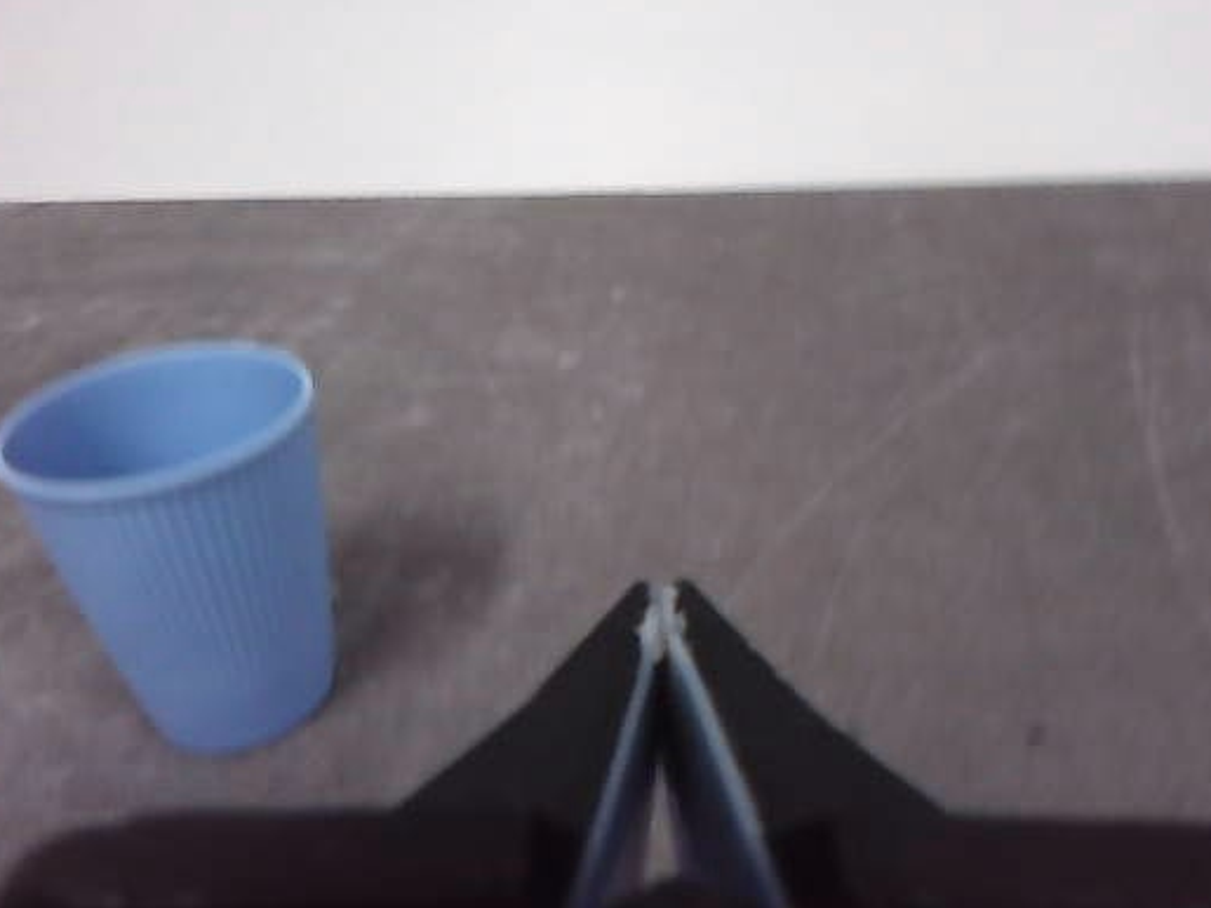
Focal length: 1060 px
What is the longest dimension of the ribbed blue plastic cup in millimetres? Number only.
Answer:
116
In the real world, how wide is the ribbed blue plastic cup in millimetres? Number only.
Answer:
75
